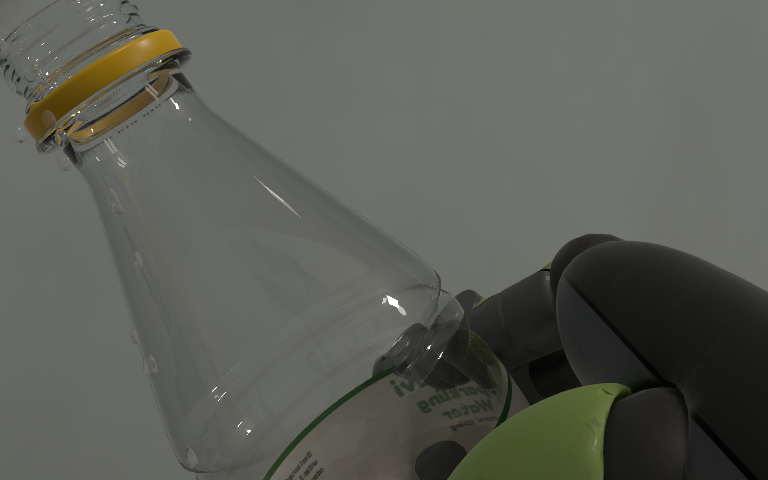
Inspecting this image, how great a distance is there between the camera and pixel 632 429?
0.085 m

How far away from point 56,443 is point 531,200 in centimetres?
23.9

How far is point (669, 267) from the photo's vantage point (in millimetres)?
109

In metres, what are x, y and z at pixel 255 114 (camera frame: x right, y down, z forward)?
(-0.052, -0.051, 0.296)

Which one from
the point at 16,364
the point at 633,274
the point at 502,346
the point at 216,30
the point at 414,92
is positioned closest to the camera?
the point at 633,274

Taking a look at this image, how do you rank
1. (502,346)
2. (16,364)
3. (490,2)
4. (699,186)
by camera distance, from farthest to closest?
(699,186) → (490,2) → (16,364) → (502,346)

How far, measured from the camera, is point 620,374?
99 millimetres

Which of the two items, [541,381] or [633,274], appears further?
[541,381]

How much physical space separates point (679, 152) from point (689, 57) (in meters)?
0.061

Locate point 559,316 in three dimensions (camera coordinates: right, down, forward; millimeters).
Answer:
(30, 13, 122)

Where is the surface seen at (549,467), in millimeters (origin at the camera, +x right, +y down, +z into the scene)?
(20, 27, 86)

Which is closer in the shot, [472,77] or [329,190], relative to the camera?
[329,190]

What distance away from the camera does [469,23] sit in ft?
1.169

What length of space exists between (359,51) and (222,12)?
63 millimetres

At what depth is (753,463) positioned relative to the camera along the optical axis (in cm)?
6.9

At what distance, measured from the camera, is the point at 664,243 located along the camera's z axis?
417mm

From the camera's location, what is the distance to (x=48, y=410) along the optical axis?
25.0cm

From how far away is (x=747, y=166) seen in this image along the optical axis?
0.462 metres

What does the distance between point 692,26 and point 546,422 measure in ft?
1.381

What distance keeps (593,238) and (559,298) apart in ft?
0.067

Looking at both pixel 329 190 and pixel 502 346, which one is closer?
pixel 502 346

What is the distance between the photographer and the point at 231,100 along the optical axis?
0.956 feet

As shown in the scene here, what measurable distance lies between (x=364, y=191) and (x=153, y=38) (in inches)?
7.85
